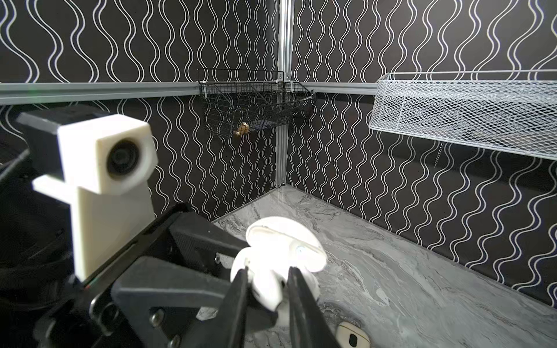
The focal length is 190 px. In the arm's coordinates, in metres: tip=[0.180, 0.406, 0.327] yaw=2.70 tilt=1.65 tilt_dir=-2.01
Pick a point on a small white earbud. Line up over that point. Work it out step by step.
Small white earbud: pixel (267, 280)
Going straight down, the gripper lands at: (266, 281)
Error right in the picture ≈ 0.001 m
Error up in the picture ≈ 0.000 m
Picture right, in the arm's axes = (cos(yaw), sin(yaw)) = (cos(2.70), sin(2.70)) = (-0.904, 0.427)
Picture up, in the arm's axes = (-sin(yaw), cos(yaw)) = (-0.427, -0.904)
Move = error right × picture right + error up × picture up = 0.001 × (-0.904, 0.427) + 0.000 × (-0.427, -0.904) = (-0.001, 0.000) m
Goal = tip + move = (0.180, 0.406) + (-0.001, 0.000) = (0.179, 0.406) m
Distance to move = √((-0.001)² + 0.000²) = 0.001 m
Lined up to begin with (within 0.02 m)? 0.001 < 0.02, so yes
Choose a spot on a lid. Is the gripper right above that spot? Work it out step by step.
Lid: pixel (280, 238)
Going straight down, the gripper lands at: (266, 281)
Error right in the picture ≈ 0.008 m
Error up in the picture ≈ 0.020 m
Picture right, in the arm's axes = (cos(yaw), sin(yaw)) = (cos(2.70), sin(2.70)) = (-0.904, 0.427)
Picture up, in the arm's axes = (-sin(yaw), cos(yaw)) = (-0.427, -0.904)
Move = error right × picture right + error up × picture up = 0.008 × (-0.904, 0.427) + 0.020 × (-0.427, -0.904) = (-0.016, -0.015) m
Goal = tip + move = (0.180, 0.406) + (-0.016, -0.015) = (0.164, 0.391) m
Distance to move = √((-0.016)² + (-0.015)²) = 0.022 m
Lined up (within 0.02 m)? 0.022 ≥ 0.02, so no
